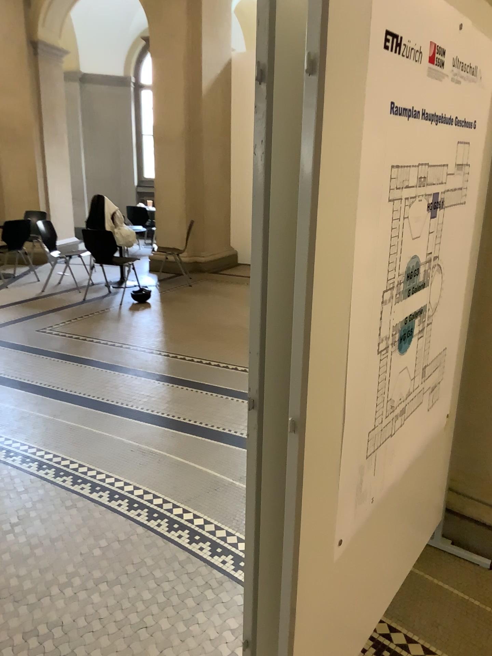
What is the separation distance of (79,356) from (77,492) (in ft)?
6.46

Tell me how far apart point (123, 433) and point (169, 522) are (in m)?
0.91

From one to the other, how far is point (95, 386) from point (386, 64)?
127 inches

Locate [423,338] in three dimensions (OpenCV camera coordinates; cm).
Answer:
(50, 3, 155)

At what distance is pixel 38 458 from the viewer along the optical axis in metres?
2.88

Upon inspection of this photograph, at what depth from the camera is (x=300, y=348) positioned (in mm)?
946

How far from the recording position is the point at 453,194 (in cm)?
157

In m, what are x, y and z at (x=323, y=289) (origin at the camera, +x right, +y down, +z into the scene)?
(0.13, -0.06, 0.97)

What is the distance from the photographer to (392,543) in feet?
5.63

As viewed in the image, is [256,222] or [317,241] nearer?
[317,241]

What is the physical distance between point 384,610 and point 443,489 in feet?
1.90

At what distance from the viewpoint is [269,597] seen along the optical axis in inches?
50.0

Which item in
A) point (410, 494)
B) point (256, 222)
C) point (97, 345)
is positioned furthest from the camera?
point (97, 345)

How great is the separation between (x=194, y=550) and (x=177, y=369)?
6.81ft

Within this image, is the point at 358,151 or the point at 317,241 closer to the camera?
the point at 317,241

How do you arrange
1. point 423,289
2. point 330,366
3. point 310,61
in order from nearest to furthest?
1. point 310,61
2. point 330,366
3. point 423,289

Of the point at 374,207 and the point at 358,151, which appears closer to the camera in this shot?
the point at 358,151

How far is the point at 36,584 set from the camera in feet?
6.66

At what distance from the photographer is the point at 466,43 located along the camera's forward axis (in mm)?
1426

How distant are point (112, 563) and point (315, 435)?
1.44 m

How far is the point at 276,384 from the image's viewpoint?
45.2 inches

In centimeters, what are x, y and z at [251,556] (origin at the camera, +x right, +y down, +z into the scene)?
(1, 51, 120)

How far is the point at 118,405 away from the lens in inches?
139
